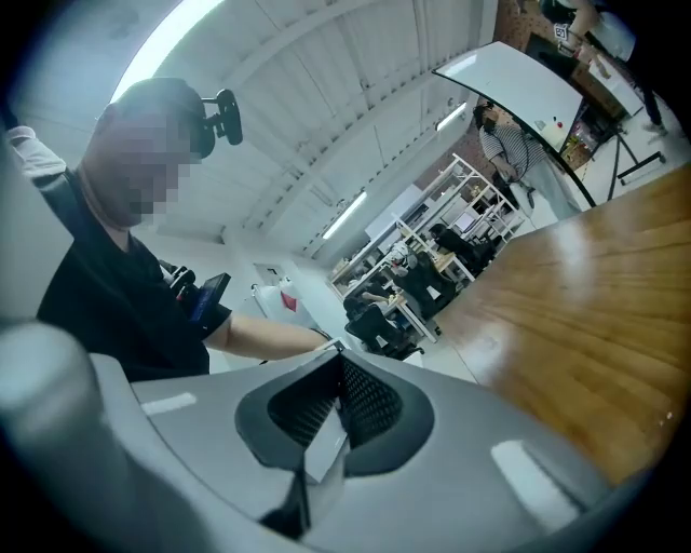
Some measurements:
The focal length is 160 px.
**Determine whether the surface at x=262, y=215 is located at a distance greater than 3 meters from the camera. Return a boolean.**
false

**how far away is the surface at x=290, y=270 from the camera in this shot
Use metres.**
2.16

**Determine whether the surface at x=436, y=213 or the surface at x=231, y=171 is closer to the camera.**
surface at x=231, y=171

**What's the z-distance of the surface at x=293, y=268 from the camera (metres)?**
2.26

